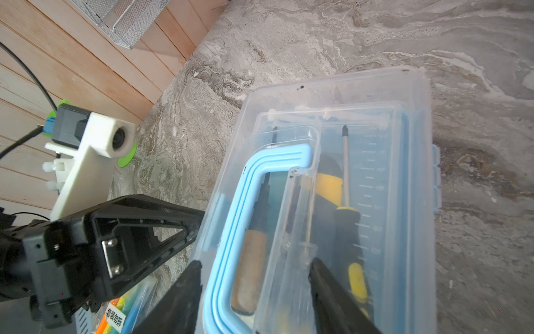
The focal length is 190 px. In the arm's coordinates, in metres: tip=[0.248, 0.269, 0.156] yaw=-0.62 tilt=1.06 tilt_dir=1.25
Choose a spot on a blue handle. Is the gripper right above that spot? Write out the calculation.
Blue handle: pixel (260, 161)
Going straight down, the gripper lands at: (270, 270)
Error right in the image ≈ 0.000 m
Error up in the image ≈ 0.067 m
Image right, in the arm's axes = (cos(yaw), sin(yaw)) = (cos(-0.62), sin(-0.62)) = (0.814, -0.581)
Image up, in the arm's axes = (-sin(yaw), cos(yaw)) = (0.581, 0.814)
Move = error right · image right + error up · image up = 0.000 · (0.814, -0.581) + 0.067 · (0.581, 0.814) = (0.039, 0.055) m
Goal = tip + move = (0.248, 0.269) + (0.039, 0.055) = (0.287, 0.324) m
Distance to move = √(0.039² + 0.055²) = 0.067 m
Lined up (within 0.02 m)? 0.067 ≥ 0.02, so no
